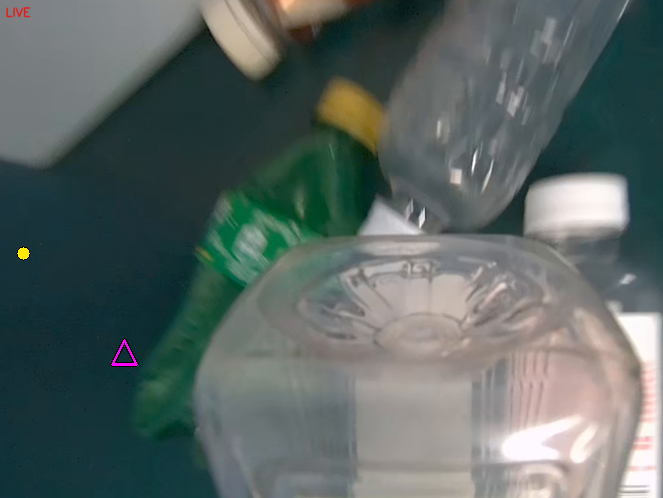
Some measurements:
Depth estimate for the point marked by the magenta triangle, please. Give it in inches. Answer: 9.3 inches
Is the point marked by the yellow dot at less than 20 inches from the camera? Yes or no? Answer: yes
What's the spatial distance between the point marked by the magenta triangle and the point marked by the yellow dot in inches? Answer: 2.6 inches
